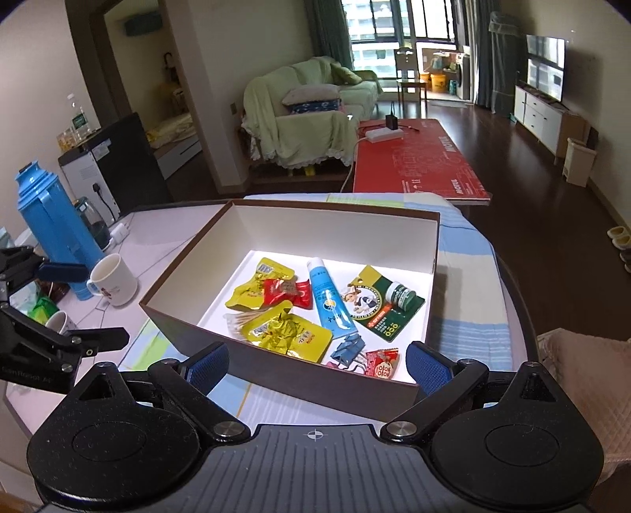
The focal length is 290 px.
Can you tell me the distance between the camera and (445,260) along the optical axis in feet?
1.544

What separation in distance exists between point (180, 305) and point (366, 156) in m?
0.857

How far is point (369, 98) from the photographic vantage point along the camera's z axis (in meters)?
2.863

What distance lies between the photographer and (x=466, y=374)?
8.0 cm

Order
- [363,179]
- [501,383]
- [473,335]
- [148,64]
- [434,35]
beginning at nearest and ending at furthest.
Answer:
[501,383] → [473,335] → [363,179] → [148,64] → [434,35]

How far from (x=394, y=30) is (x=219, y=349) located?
518.4 centimetres

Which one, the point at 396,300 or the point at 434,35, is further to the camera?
the point at 434,35

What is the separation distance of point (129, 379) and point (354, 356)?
32.6 centimetres

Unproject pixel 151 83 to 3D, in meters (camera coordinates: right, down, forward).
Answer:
(-2.160, -2.663, 3.018)

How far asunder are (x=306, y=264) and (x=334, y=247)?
6.2 cm

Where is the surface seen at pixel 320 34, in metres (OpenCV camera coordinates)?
(0.194, -3.540, 3.279)

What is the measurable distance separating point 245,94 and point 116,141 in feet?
3.854

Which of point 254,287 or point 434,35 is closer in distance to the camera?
point 254,287

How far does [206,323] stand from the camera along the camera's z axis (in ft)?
1.526

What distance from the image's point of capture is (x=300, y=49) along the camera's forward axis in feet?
9.405

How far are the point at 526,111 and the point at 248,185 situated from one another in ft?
11.135

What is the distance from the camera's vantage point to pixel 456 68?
3.557m

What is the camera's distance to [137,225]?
0.799 metres

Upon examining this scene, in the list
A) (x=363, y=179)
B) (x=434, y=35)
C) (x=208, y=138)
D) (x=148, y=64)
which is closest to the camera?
(x=363, y=179)

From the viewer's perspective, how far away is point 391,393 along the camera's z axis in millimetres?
242

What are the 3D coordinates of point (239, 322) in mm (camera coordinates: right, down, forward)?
(-98, 67, 416)

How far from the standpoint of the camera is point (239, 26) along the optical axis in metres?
1.707
